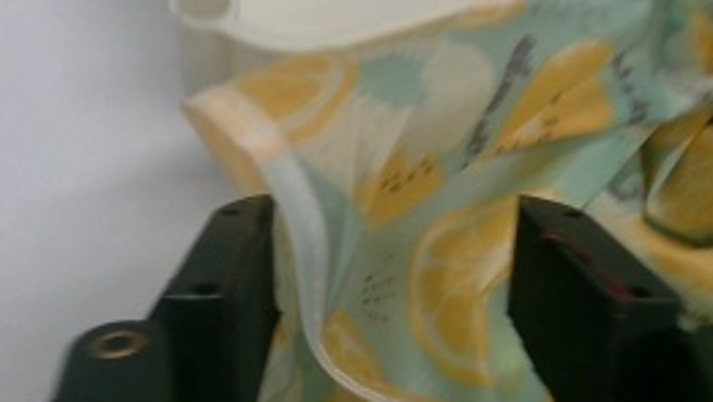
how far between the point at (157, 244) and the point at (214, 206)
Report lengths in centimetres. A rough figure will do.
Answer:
2 centimeters
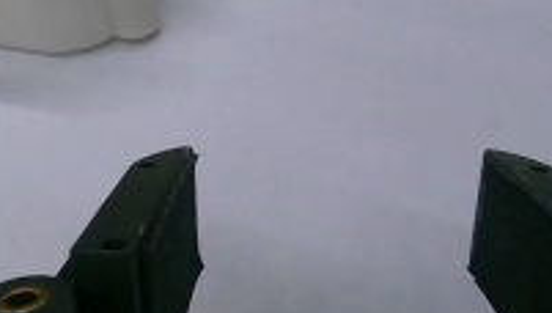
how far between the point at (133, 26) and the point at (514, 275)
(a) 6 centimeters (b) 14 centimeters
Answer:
b
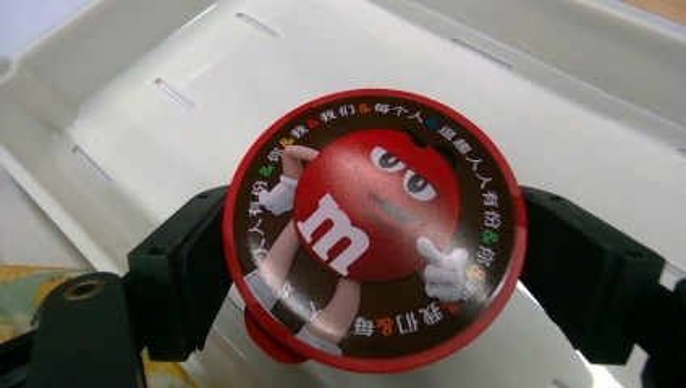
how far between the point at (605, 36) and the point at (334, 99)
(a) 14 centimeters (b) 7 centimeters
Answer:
a
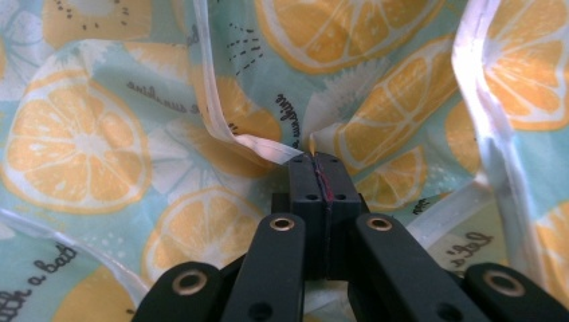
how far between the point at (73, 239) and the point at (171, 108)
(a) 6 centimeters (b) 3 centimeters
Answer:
a
